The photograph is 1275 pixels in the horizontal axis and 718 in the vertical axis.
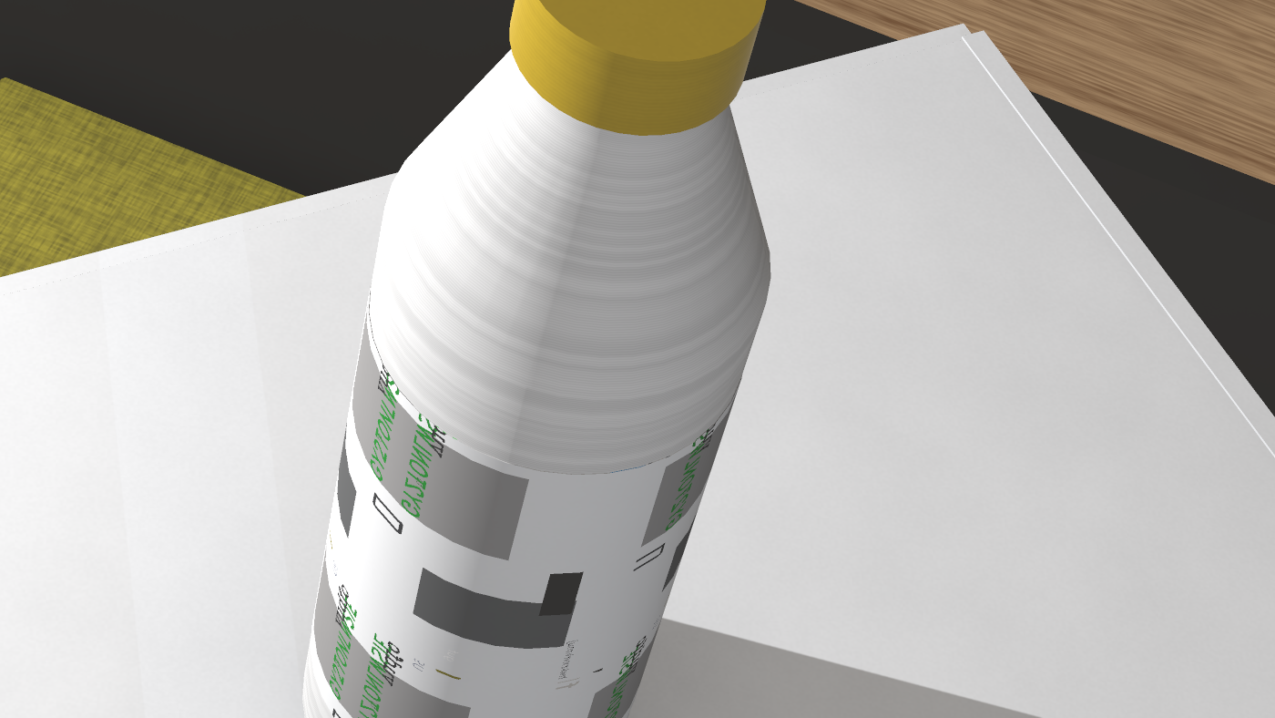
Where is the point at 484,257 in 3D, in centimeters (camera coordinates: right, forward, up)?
(-2.0, 38.1, 1.3)

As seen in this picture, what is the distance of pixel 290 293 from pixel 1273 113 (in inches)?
86.05

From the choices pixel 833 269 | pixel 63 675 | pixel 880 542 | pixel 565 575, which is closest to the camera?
pixel 565 575

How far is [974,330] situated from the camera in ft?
1.845

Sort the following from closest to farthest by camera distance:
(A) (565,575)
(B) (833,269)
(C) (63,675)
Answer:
(A) (565,575) → (C) (63,675) → (B) (833,269)

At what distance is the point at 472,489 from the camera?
40.5cm

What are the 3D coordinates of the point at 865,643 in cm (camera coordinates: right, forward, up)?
(3.9, 51.3, -4.9)

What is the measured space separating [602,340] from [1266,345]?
793 mm

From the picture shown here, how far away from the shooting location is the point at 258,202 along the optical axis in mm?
1258

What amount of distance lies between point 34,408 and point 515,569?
13.1 cm

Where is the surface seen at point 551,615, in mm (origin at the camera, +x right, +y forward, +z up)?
(-12, 425, -36)

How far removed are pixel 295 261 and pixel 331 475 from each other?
0.048 metres

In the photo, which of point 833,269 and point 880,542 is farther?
point 833,269

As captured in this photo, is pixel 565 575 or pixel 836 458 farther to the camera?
pixel 836 458

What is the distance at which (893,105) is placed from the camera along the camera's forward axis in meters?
0.596

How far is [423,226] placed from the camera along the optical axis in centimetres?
38.8

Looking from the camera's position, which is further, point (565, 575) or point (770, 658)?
point (770, 658)

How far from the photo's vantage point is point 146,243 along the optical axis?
539mm

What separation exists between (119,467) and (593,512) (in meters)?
0.130

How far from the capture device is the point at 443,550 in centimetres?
41.7

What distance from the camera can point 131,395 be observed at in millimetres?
518

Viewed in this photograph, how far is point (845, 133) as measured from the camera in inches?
23.18

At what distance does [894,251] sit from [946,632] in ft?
0.284
